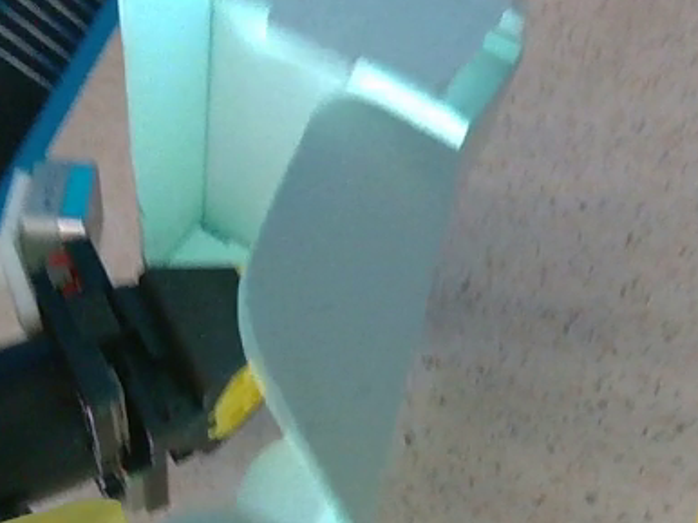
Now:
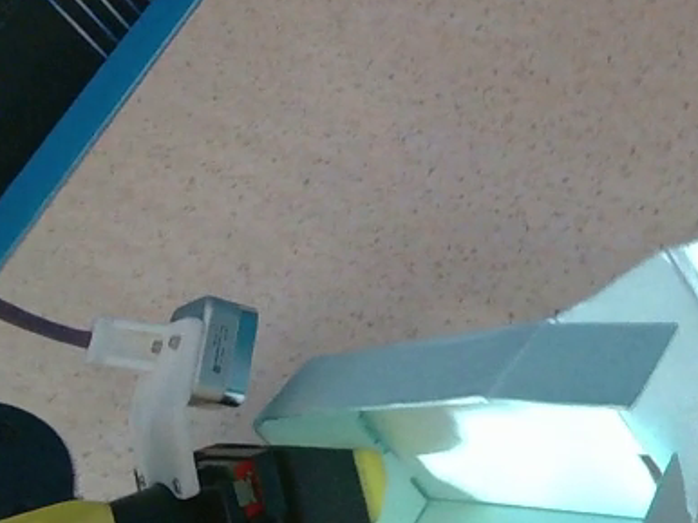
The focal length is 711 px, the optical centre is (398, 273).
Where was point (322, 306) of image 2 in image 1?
hidden
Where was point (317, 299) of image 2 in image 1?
hidden
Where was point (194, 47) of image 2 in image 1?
[121, 47]
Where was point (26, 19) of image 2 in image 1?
out of view
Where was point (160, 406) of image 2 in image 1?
moved
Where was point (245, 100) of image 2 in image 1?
hidden
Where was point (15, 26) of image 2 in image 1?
out of view
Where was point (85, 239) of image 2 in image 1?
hidden
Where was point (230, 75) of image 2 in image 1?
hidden
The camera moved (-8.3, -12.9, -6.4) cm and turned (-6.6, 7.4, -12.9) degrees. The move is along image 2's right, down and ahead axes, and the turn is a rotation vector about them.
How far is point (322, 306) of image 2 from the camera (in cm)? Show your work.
Same point in image 1: hidden, so can't triangulate
Estimated depth ≈ 47.2 cm
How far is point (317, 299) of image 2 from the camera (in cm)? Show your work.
Same point in image 1: hidden, so can't triangulate
Estimated depth ≈ 47.5 cm
